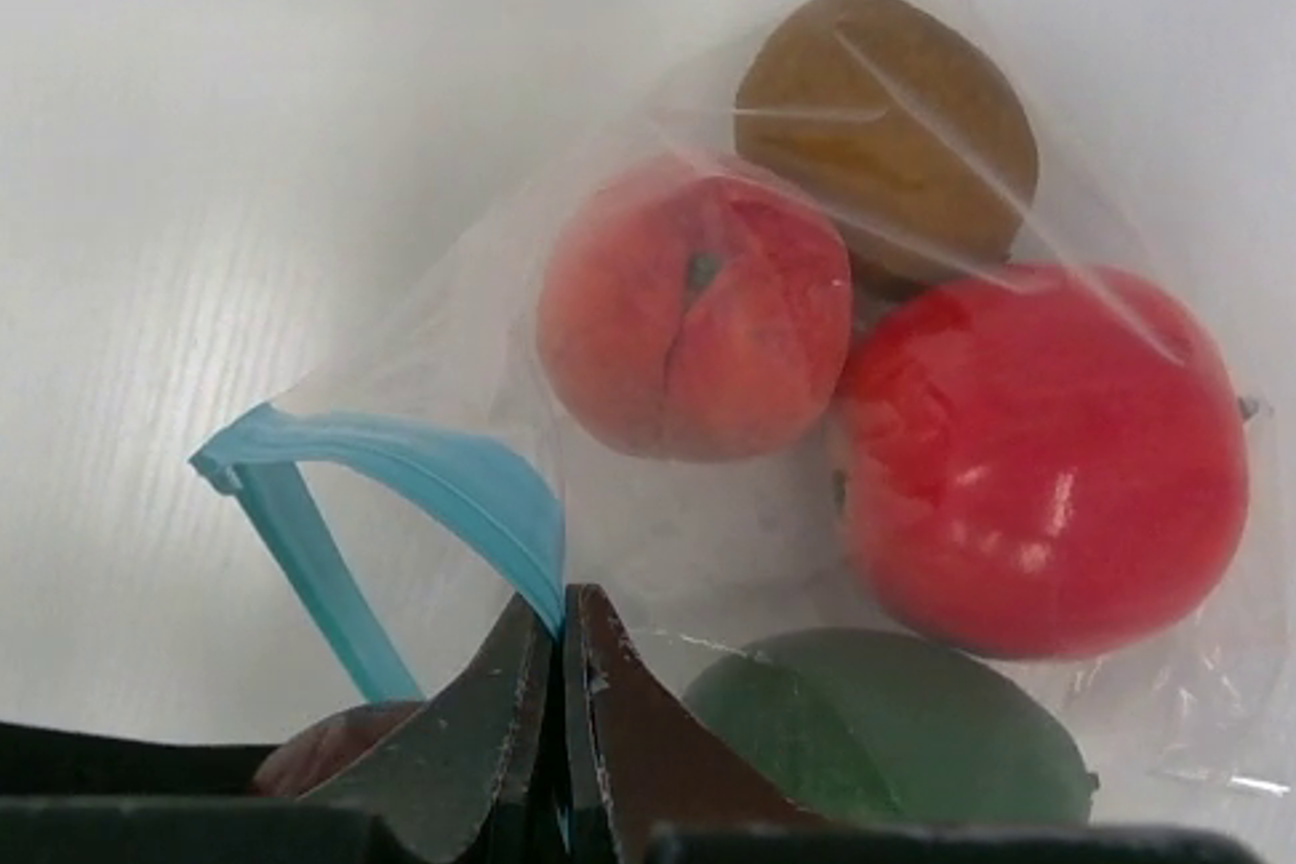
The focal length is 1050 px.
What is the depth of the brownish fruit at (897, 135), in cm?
21.9
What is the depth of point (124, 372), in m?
0.289
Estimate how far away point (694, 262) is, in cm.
20.6
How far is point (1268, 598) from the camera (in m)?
0.245
